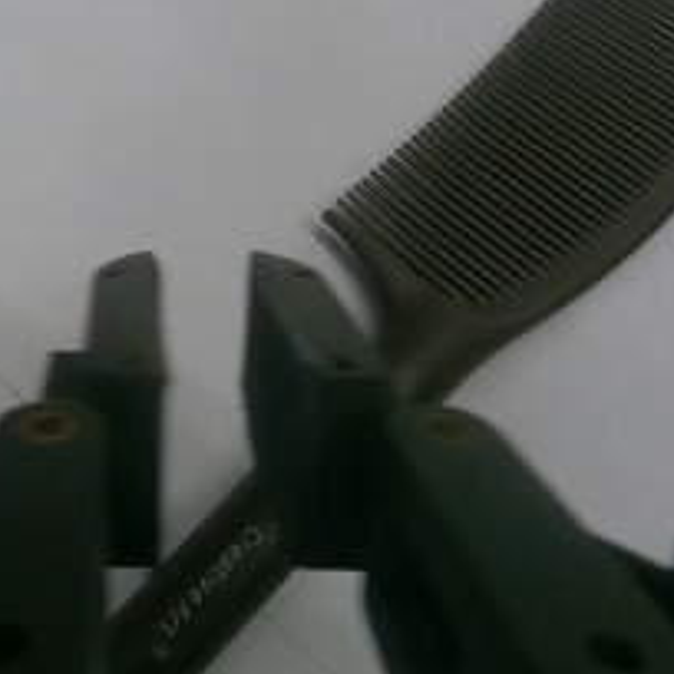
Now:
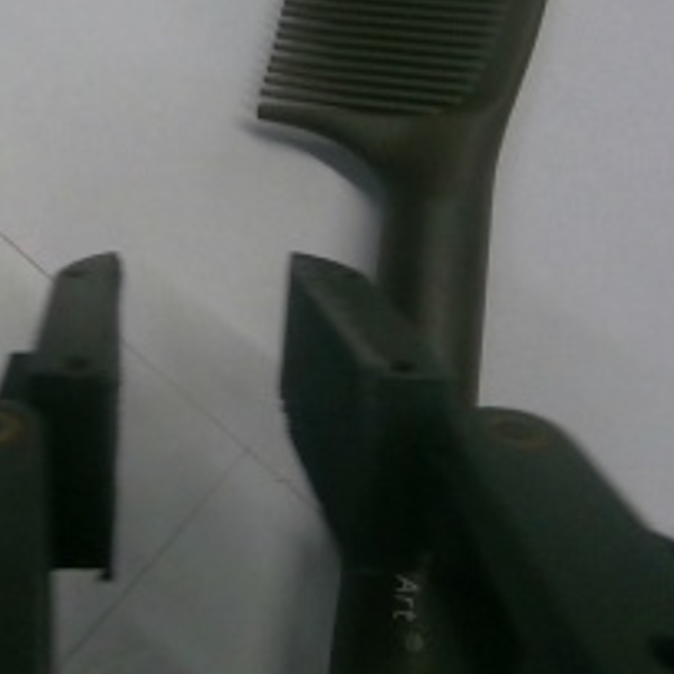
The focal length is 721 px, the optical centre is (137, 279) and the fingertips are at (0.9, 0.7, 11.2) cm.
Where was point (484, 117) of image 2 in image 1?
[493, 323]
